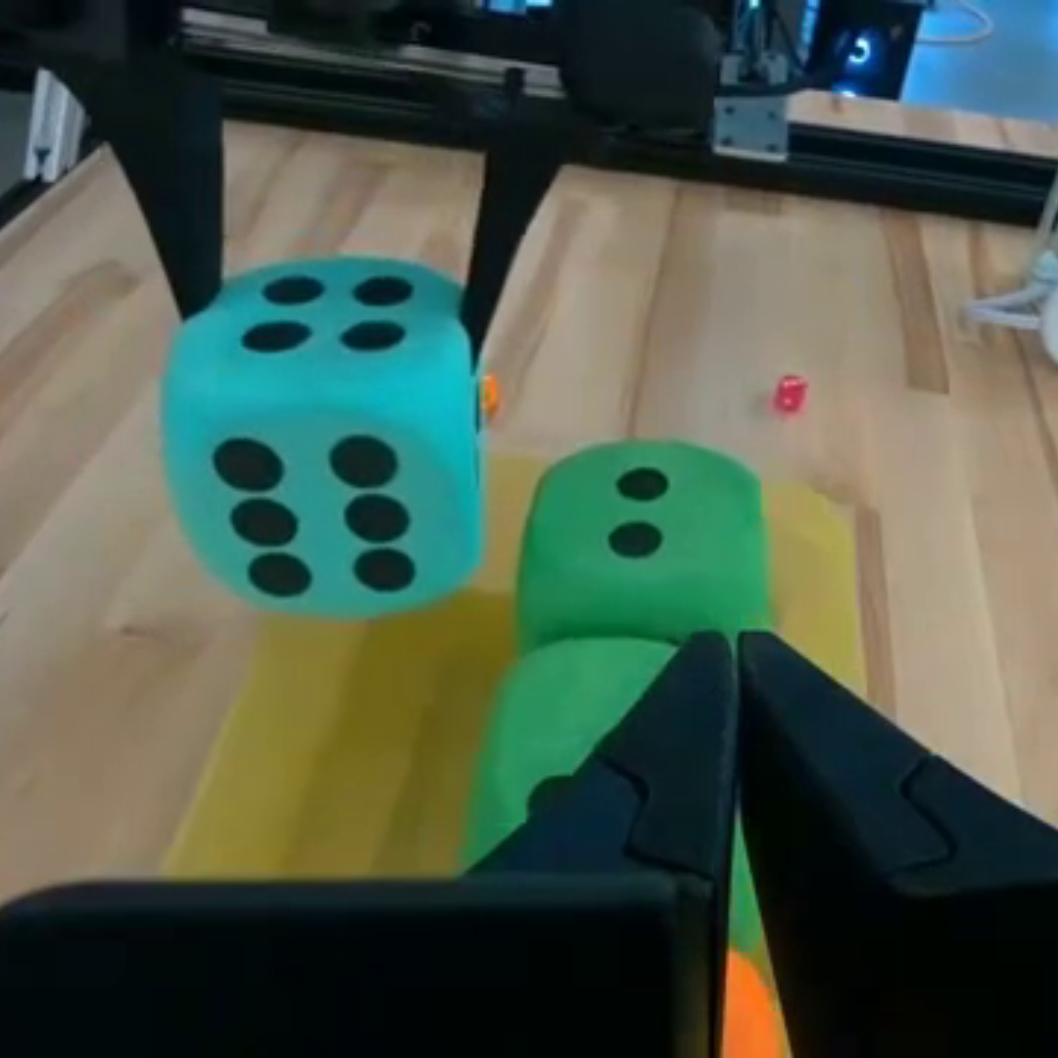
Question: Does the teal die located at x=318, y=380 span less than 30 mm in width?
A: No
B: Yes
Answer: A

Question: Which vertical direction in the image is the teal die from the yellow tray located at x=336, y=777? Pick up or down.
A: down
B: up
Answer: B

